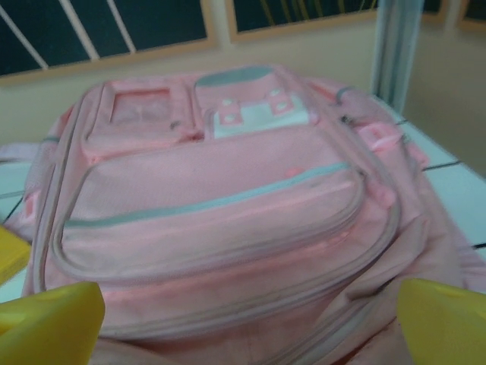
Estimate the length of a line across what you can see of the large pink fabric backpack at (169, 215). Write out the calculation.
Actual span ≈ 34.7 cm
Edge pixels: (21, 215), (446, 215)
Span in the image = 446 − 21 = 425 px
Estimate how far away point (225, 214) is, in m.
0.211
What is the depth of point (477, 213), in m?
0.247
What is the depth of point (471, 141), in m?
0.328
